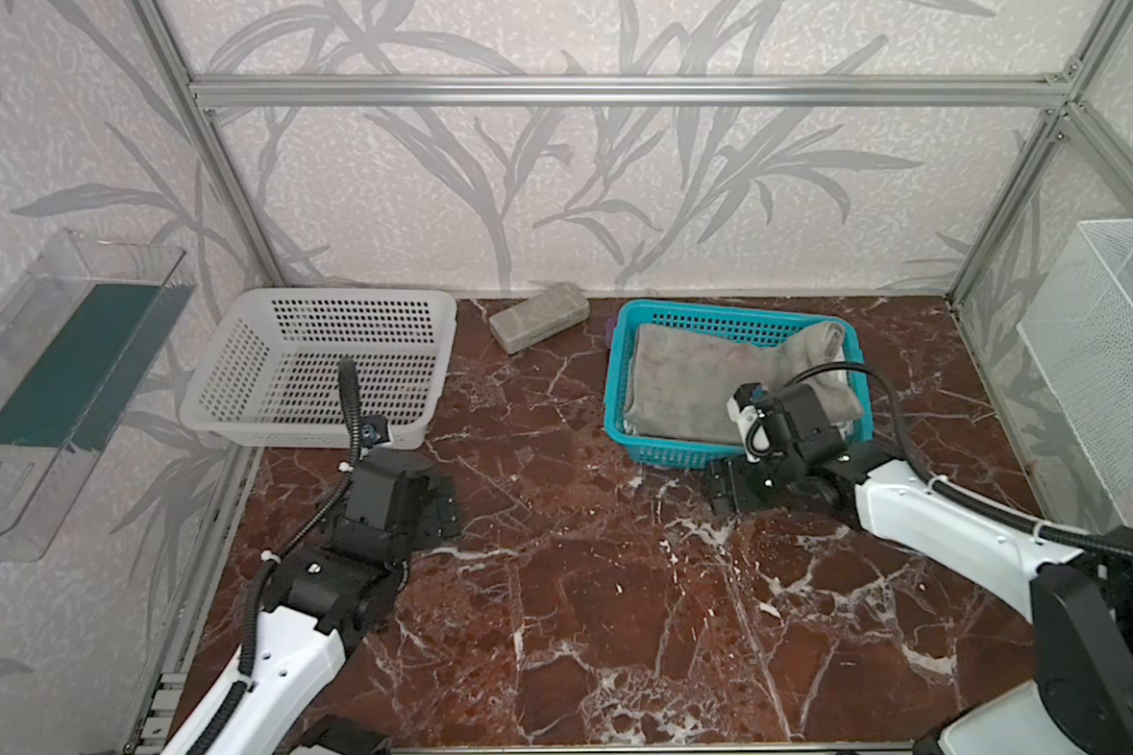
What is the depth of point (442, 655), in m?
0.860
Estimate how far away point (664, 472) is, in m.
1.014
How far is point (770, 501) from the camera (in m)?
0.796
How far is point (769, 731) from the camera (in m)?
0.805
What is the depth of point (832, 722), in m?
0.812
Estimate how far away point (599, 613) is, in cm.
89.1
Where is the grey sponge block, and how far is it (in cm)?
(561, 306), 119.5 cm
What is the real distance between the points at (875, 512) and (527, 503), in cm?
50.8
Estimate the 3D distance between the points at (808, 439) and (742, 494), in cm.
13.1
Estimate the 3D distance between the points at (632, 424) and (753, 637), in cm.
31.3
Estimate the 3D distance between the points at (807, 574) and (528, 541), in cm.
37.2
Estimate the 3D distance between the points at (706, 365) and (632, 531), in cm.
27.6
